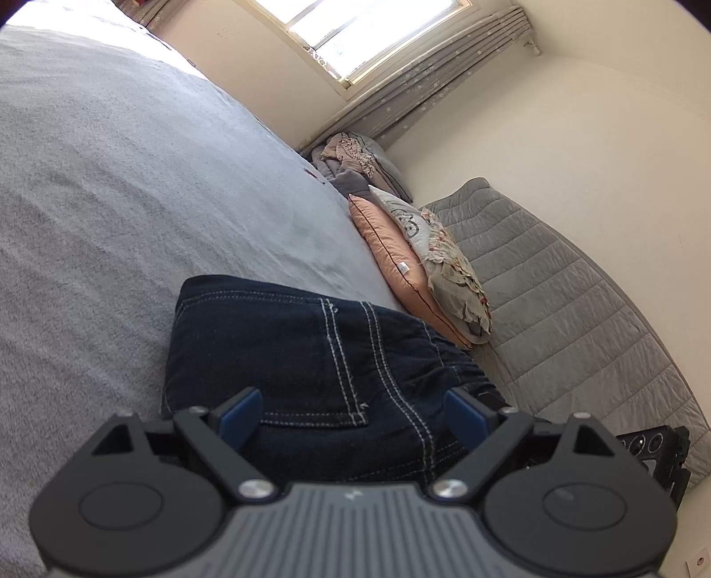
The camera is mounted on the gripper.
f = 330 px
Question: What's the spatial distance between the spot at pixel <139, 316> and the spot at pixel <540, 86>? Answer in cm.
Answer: 271.9

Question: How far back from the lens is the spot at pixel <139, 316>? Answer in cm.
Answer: 21.9

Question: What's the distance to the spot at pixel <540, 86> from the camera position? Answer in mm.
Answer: 1724

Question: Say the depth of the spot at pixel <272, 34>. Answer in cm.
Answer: 164.3

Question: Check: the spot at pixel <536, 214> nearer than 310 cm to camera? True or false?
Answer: True

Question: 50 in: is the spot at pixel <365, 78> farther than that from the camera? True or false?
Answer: True

